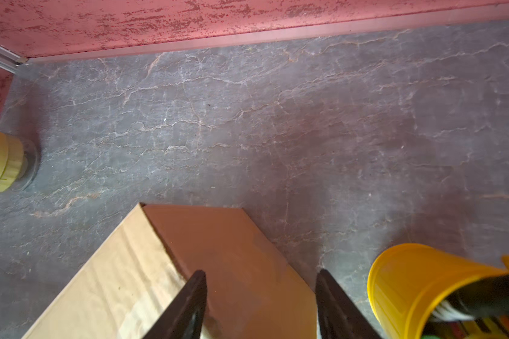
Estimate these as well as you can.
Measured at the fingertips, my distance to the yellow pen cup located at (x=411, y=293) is 11.2 centimeters.
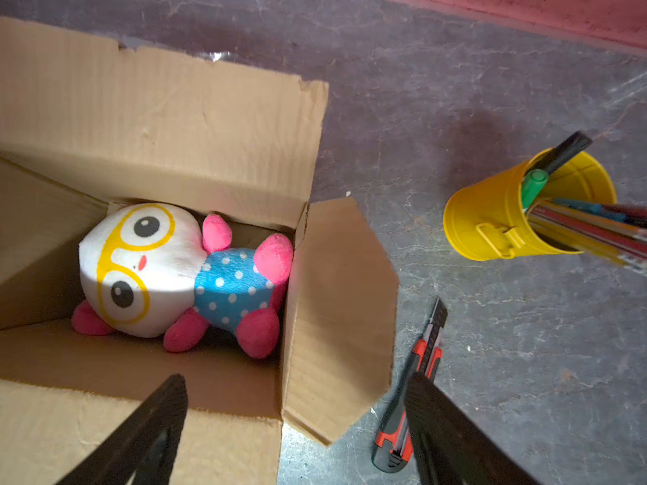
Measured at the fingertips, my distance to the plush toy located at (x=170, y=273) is 18.4 centimeters.
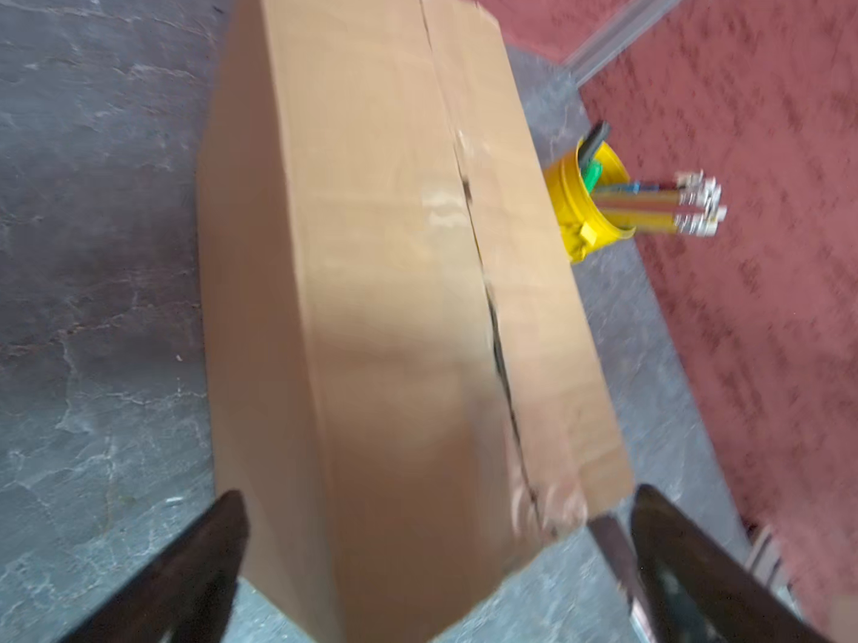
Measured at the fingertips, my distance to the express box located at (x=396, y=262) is 6.7 centimeters.
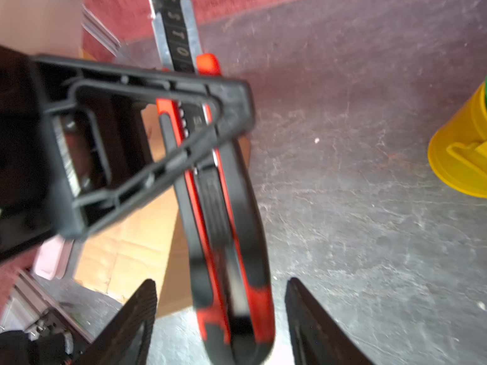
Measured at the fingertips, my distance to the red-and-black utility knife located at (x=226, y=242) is 2.1 centimeters.
